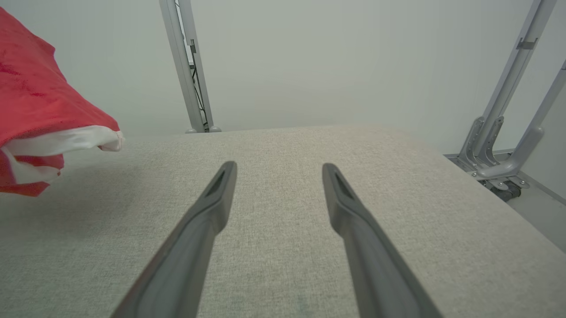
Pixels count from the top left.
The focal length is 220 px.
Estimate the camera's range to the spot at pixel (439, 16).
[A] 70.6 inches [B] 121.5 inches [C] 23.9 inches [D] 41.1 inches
[C] 23.9 inches
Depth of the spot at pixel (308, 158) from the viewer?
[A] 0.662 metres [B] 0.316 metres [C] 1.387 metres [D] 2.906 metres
[B] 0.316 metres
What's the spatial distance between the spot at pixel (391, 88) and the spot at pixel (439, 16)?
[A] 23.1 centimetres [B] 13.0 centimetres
[A] 23.1 centimetres
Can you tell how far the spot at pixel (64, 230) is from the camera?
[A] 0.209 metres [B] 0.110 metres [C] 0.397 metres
[A] 0.209 metres
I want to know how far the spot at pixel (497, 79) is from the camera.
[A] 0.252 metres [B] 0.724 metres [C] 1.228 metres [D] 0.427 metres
[B] 0.724 metres
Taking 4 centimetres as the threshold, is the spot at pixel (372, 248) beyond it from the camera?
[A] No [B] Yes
[B] Yes
